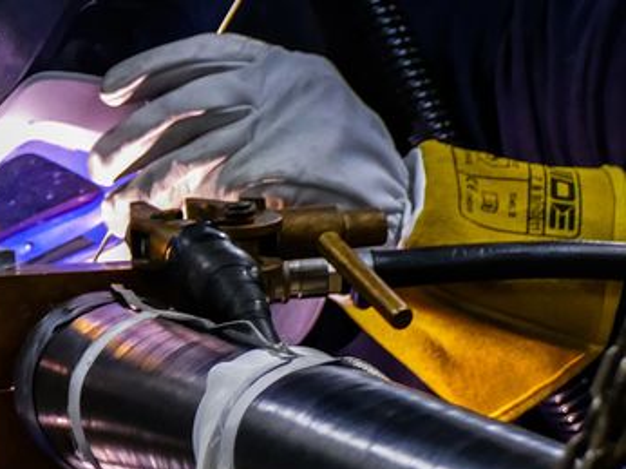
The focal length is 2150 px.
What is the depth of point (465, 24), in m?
1.39
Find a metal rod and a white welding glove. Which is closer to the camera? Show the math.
Metal rod: pixel (364, 279), depth ~ 87.9 cm
White welding glove: pixel (245, 133), depth ~ 124.6 cm
Compare the depths: 87.9 < 124.6
Closer to the camera: metal rod
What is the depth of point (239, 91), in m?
1.26
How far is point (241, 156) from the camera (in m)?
1.24
